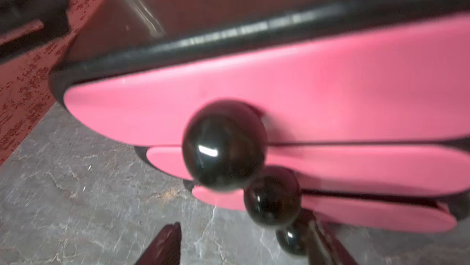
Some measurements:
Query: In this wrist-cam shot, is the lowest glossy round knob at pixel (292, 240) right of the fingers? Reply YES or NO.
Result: YES.
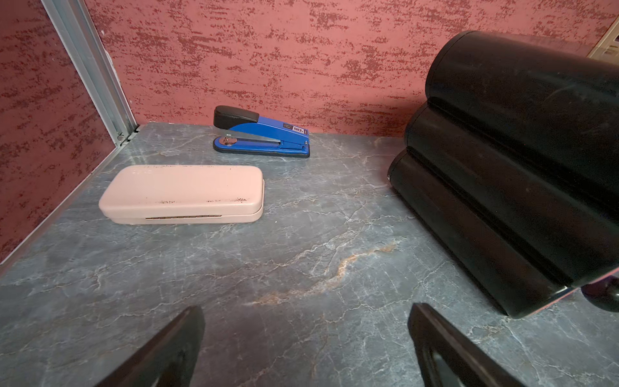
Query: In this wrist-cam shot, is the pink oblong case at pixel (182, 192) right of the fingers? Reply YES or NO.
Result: NO.
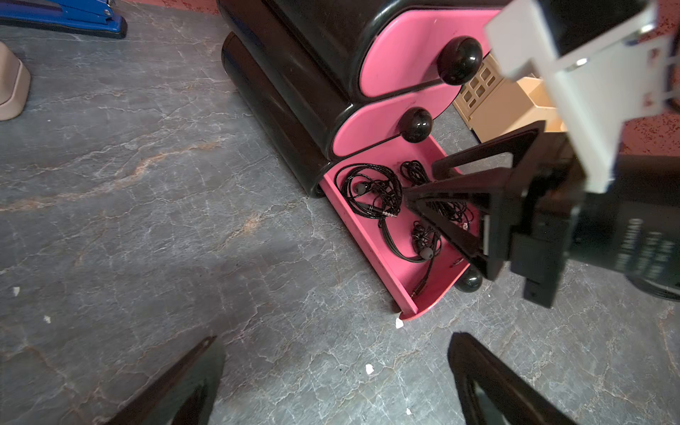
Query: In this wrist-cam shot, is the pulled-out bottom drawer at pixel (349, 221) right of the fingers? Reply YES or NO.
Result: YES.
